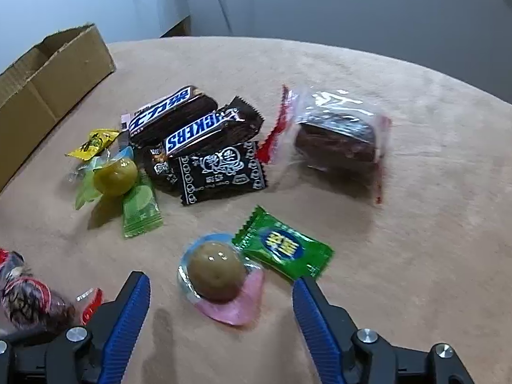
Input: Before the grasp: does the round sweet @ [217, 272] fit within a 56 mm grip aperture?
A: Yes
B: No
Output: A
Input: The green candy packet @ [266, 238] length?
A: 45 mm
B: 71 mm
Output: A
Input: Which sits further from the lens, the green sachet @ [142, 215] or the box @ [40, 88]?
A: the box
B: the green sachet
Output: A
